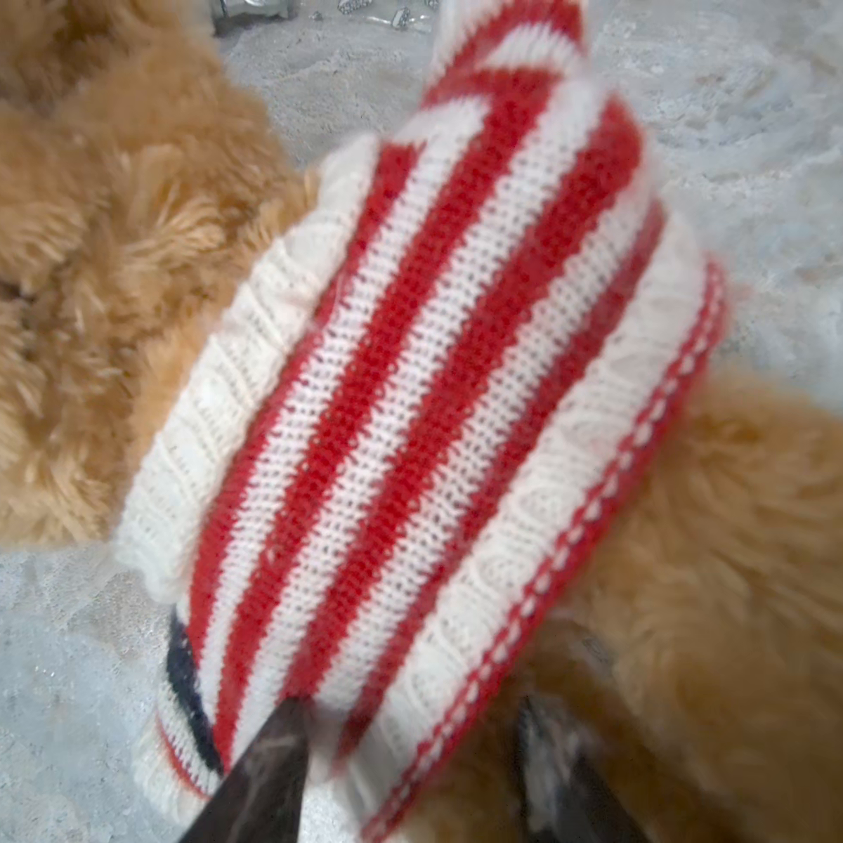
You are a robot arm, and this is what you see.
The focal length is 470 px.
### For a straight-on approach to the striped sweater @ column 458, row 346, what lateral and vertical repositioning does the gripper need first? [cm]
right 1.0 cm, up 6.7 cm

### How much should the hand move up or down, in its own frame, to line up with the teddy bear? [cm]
up 5.8 cm

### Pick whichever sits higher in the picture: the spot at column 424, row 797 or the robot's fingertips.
the robot's fingertips

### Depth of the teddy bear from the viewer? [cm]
9.7 cm

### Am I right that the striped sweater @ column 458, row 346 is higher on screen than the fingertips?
yes

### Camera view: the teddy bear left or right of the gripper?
left

